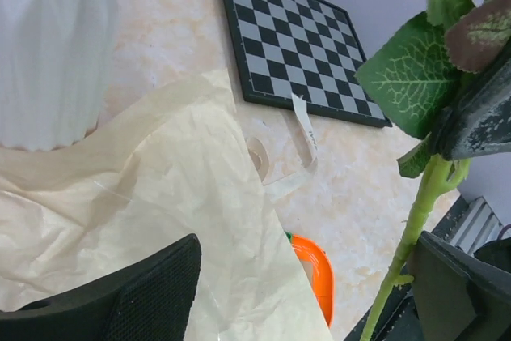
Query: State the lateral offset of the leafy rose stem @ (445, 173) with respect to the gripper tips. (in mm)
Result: Right 39 mm.
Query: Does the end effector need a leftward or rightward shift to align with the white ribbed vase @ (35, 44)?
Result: Left.
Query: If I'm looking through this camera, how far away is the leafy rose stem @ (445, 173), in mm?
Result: 98 mm.
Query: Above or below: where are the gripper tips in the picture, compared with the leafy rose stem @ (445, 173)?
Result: Below.
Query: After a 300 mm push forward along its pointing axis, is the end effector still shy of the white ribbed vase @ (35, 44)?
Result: No.
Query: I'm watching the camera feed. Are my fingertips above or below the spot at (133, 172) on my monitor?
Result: Below.
